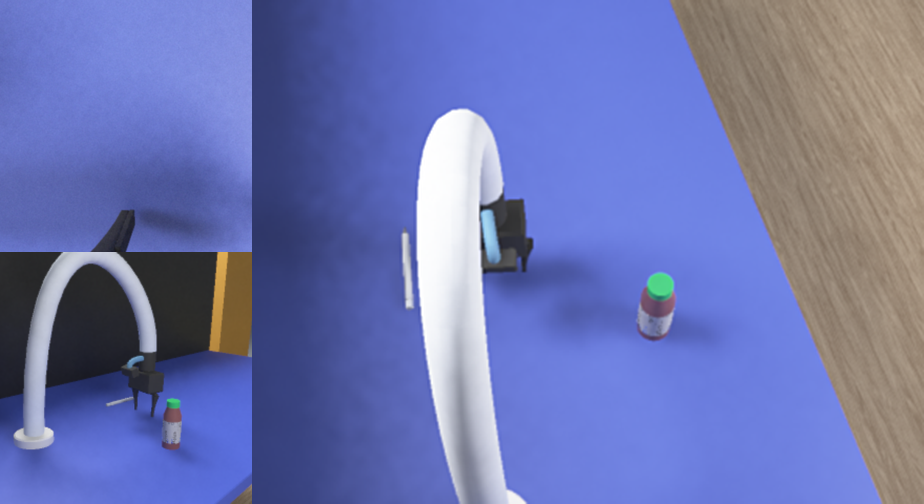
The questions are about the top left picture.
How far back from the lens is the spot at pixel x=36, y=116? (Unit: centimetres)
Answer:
approximately 13.3cm
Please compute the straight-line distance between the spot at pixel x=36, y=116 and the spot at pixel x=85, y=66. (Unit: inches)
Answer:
approximately 1.1in
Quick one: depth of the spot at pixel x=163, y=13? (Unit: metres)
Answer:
approximately 0.115m
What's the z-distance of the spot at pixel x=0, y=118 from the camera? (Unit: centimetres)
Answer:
approximately 13.6cm
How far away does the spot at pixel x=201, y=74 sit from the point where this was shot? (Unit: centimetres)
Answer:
approximately 11.6cm
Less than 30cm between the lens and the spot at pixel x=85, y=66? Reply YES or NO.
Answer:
YES
